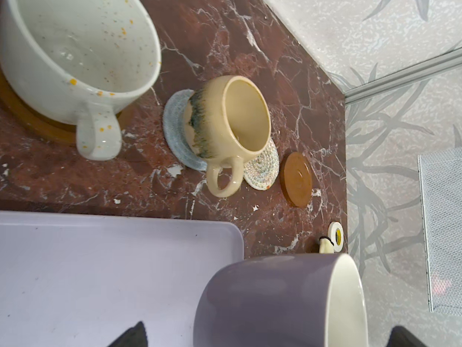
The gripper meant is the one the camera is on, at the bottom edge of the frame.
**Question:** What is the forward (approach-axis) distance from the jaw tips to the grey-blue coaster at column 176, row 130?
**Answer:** about 26.5 cm

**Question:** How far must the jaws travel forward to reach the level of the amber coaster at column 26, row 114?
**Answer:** about 15.7 cm

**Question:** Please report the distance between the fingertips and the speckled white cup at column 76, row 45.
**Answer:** about 29.1 cm

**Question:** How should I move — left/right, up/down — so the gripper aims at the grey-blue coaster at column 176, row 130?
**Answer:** left: 11.1 cm; up: 1.6 cm

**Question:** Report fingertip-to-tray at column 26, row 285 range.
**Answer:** about 22.7 cm

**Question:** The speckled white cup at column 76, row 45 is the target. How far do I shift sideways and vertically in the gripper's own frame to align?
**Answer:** left: 17.4 cm; up: 10.2 cm

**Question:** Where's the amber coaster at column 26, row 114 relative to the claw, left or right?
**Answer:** left

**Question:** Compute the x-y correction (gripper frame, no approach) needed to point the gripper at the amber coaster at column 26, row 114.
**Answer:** left: 19.8 cm; up: 5.2 cm

